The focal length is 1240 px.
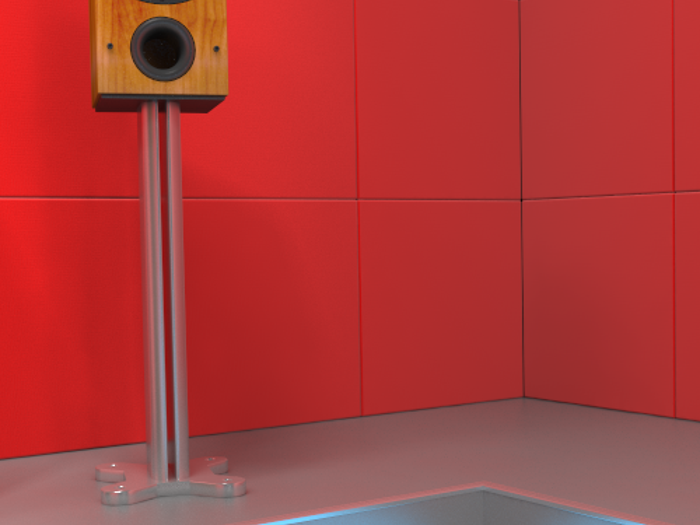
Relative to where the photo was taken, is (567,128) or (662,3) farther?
(567,128)

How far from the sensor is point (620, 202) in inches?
112

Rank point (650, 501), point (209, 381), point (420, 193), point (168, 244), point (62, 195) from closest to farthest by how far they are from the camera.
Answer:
point (650, 501) < point (168, 244) < point (62, 195) < point (209, 381) < point (420, 193)

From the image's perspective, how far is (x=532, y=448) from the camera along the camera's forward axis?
238 centimetres

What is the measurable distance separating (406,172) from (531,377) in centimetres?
62

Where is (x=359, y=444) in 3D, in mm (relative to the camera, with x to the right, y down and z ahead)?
(18, 364, 2473)

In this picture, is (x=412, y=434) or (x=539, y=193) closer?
(x=412, y=434)

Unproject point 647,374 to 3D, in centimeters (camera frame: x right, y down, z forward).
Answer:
(67, 25, 278)

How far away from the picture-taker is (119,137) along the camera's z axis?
252 cm

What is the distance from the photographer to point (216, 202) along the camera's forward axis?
2640 mm

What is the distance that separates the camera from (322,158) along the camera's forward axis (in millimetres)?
2789

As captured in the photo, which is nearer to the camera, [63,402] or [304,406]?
[63,402]

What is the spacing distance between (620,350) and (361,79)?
0.86 meters

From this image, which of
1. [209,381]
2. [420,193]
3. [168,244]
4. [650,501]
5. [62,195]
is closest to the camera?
[650,501]

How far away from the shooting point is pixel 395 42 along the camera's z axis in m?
2.90

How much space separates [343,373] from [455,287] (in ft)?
1.24

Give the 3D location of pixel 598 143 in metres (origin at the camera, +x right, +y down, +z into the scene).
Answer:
(0.58, -0.28, 2.89)

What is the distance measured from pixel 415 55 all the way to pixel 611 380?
35.0 inches

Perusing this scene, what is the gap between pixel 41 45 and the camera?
243 centimetres

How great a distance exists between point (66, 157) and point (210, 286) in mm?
404

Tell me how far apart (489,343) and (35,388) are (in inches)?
45.3

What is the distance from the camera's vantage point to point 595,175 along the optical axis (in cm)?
290

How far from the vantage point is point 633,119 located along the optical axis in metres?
2.80
